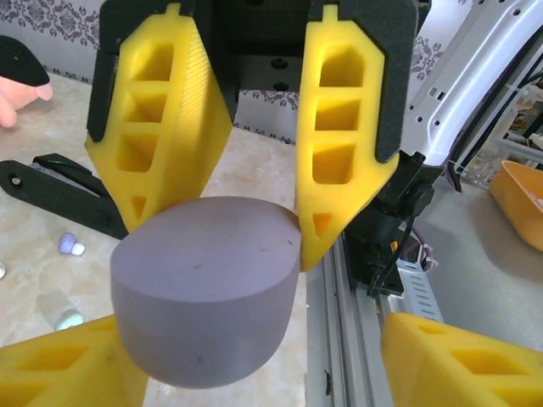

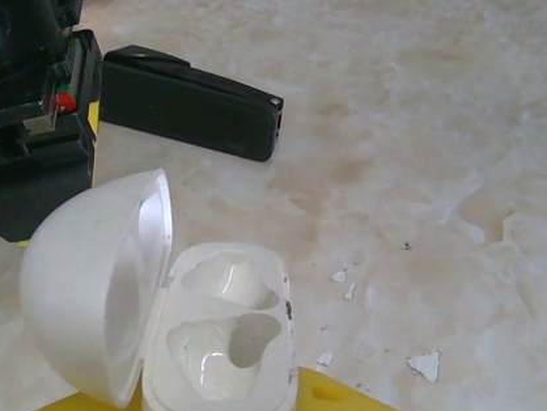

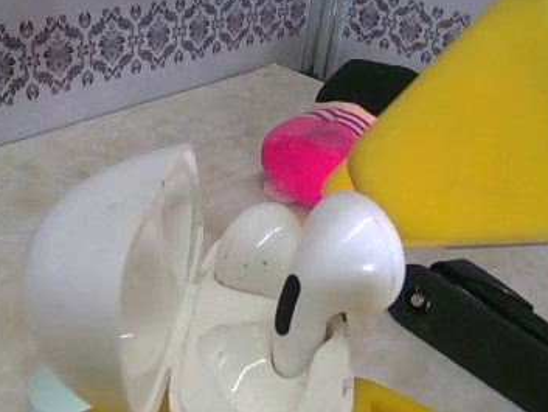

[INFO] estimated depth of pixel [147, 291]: 71 mm
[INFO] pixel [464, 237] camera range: 77 mm
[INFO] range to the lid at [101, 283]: 66 mm
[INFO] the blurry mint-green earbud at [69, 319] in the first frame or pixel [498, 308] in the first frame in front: the blurry mint-green earbud at [69, 319] in the first frame
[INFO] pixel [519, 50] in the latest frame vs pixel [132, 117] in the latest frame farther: pixel [132, 117] in the latest frame
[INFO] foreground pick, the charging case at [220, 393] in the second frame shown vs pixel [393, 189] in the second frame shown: the charging case at [220, 393] in the second frame shown
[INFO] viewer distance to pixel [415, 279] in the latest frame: 384 mm
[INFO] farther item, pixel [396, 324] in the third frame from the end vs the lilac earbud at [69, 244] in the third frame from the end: the lilac earbud at [69, 244] in the third frame from the end
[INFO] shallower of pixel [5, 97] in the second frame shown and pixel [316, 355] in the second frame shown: pixel [5, 97] in the second frame shown
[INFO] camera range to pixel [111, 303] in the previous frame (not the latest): 62 mm
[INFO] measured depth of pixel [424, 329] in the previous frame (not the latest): 240 mm
